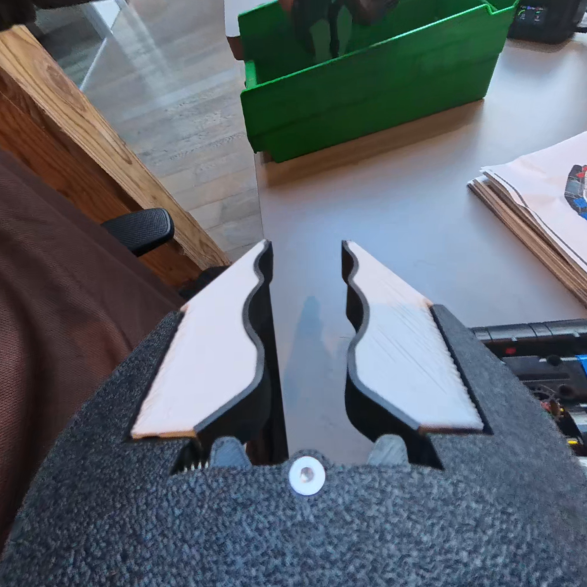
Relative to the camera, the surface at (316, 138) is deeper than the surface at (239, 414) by 30 centimetres.
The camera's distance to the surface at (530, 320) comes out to 23 centimetres.
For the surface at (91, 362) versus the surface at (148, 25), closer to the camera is the surface at (91, 362).
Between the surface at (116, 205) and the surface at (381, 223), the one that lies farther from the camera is the surface at (116, 205).
